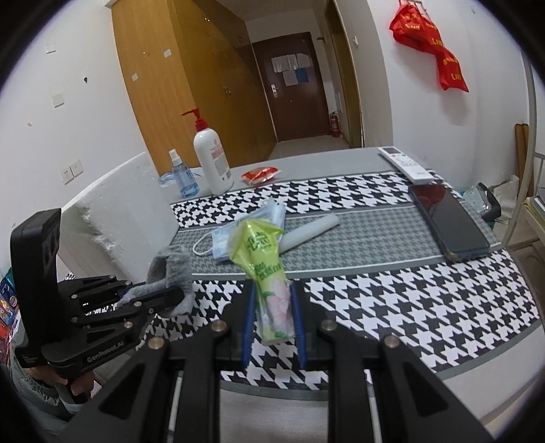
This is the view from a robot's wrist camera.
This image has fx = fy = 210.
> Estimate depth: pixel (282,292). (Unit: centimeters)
11.0 cm
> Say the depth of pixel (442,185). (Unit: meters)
0.262 m
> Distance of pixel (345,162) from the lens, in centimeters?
43.6 cm
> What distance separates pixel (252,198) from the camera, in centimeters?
39.4 cm
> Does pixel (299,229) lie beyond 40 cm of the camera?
no
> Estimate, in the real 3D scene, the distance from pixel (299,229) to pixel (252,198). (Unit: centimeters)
16.2 cm
